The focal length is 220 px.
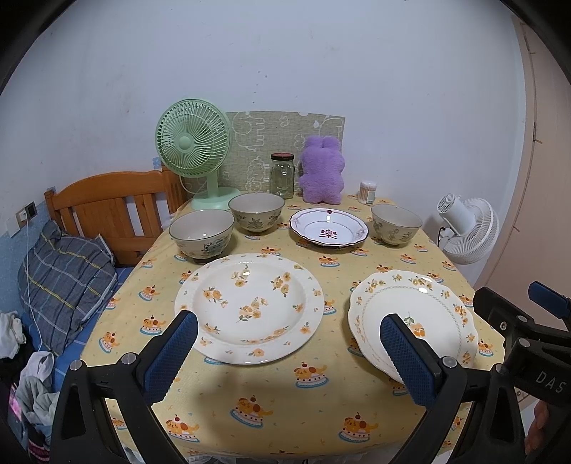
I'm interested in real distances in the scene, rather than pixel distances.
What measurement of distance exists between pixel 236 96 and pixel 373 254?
24.60 inches

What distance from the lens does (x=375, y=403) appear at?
0.618 ft

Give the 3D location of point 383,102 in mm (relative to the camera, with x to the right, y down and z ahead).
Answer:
(330, -502, 579)

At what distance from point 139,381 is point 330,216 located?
1.745ft

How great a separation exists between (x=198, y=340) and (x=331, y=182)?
1.818ft

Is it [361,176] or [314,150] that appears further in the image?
[361,176]

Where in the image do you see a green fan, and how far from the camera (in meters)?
(193, 143), 0.445 meters

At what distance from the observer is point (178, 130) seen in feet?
1.400

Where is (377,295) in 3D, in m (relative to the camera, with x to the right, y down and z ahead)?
(0.139, 0.072, 0.318)

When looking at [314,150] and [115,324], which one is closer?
[115,324]

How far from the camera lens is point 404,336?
0.082 m

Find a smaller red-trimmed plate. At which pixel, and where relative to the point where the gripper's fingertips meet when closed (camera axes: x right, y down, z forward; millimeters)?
(328, 232), offset (95, -73, 371)

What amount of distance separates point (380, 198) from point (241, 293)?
0.643m

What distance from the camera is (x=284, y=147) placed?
26.56 inches

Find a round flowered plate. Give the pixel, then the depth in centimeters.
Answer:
(250, 307), 30.8 centimeters

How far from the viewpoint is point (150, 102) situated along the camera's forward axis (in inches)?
20.96

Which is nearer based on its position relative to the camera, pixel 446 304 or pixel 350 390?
pixel 350 390

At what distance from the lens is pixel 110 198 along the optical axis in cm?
68.6

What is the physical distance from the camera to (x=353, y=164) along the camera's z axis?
0.708 meters

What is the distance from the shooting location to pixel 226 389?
0.667 ft
